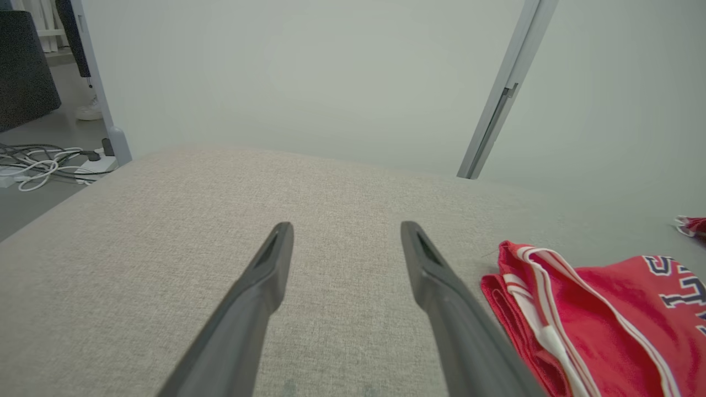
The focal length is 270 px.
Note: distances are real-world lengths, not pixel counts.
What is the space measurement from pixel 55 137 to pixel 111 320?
1.663 meters

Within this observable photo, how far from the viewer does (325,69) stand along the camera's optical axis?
25.06 inches

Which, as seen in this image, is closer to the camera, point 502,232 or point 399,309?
point 399,309

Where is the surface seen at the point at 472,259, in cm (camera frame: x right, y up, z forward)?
(11.7, -4.8, 26.7)

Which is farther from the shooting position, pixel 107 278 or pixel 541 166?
pixel 541 166

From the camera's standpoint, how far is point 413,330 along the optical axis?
19.6cm

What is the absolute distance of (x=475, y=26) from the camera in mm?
574

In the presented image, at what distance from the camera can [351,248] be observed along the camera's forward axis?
0.842 feet

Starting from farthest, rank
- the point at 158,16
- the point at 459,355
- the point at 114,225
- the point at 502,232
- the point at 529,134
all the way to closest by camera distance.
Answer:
the point at 529,134 > the point at 158,16 > the point at 502,232 > the point at 114,225 > the point at 459,355

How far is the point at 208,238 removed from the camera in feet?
0.806

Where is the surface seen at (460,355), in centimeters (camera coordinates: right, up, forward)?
(2.5, -3.3, 6.2)

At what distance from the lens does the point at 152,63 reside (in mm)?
641

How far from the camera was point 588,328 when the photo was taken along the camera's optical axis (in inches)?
7.86

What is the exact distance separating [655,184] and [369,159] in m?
0.835

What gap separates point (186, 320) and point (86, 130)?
1726 millimetres

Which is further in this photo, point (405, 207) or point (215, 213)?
point (405, 207)

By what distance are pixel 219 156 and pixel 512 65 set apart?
0.666 meters

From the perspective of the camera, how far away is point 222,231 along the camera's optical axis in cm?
25.5

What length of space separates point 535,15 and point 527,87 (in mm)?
152

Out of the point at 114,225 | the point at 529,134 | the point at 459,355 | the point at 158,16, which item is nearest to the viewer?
the point at 459,355

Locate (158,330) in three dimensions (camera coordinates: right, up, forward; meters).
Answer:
(-0.130, -0.079, 0.174)

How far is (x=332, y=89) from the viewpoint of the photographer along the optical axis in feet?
2.170

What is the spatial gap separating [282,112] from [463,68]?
0.454 m
